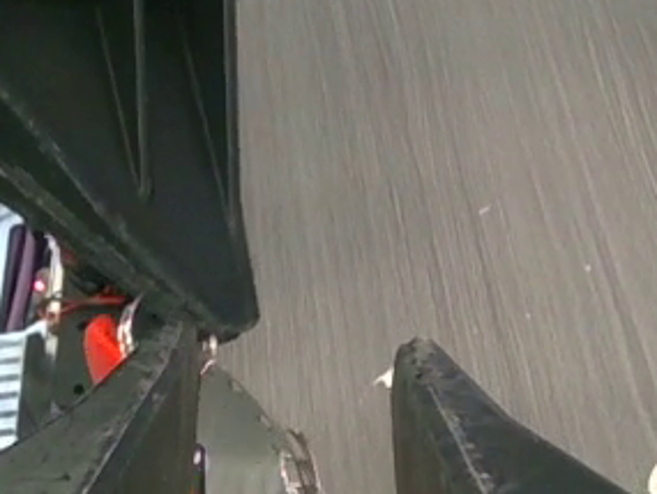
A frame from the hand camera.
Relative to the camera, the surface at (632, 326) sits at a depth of 53 cm.
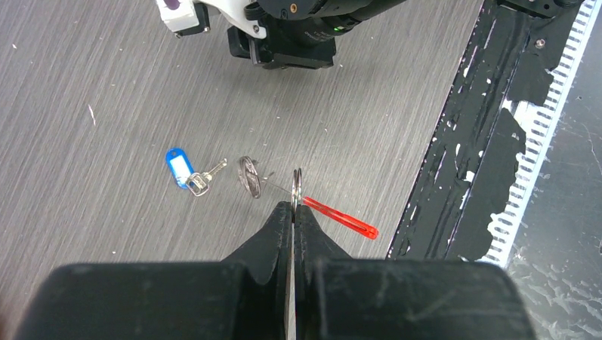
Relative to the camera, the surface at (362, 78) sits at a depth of 38 cm.
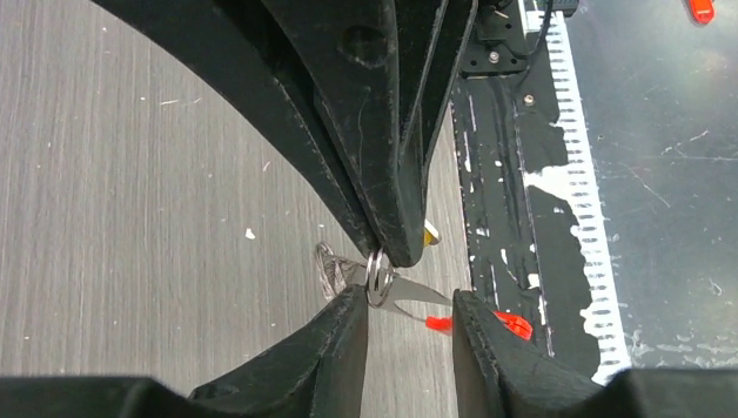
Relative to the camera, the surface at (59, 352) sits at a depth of 43 cm.
